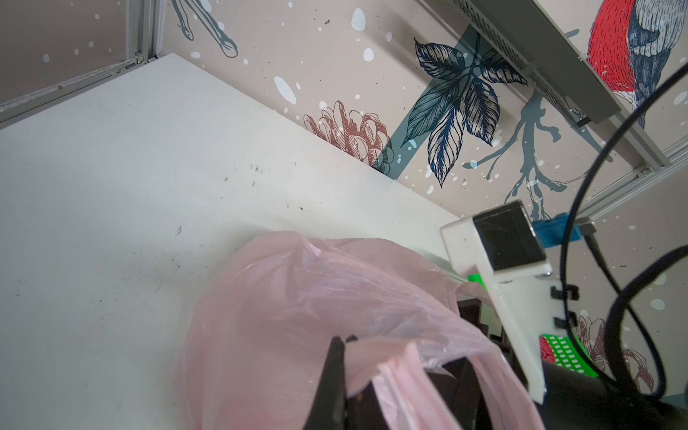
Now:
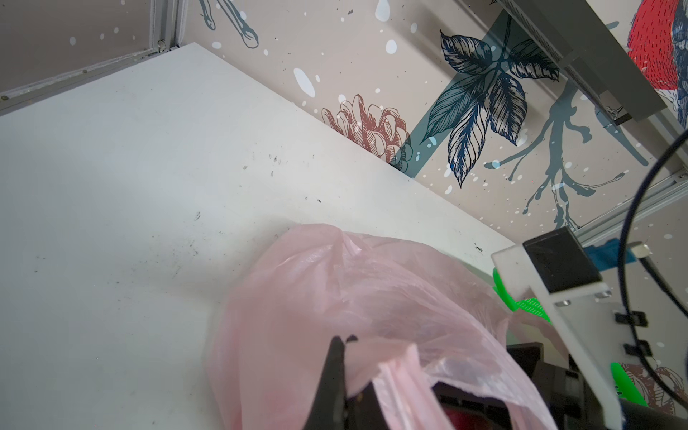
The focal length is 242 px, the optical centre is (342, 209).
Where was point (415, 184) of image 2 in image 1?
[397, 185]
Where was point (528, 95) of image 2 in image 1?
[500, 98]
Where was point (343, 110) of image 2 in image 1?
[324, 116]
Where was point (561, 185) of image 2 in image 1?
[535, 182]
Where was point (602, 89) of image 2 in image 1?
[563, 94]
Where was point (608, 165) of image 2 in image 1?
[577, 162]
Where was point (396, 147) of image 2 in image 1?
[377, 151]
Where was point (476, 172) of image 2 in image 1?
[455, 172]
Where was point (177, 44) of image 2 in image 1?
[156, 55]
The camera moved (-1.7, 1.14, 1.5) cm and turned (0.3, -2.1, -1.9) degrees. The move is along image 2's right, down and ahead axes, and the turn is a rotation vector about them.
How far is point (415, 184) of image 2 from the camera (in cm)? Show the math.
Same point in image 1: (397, 185)
Lens distortion: small
With the camera's turn undone = (397, 185) rotated by (-0.3, 2.1, 1.9) degrees = (407, 188)
Shift in x = 407 - 415 = -8 px, too small to triangulate
Depth by eye ≈ 66.5 cm
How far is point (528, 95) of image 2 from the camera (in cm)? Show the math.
Same point in image 1: (500, 98)
Lens distortion: small, but non-square pixels can throw off triangulation
Depth by eye ≈ 55.3 cm
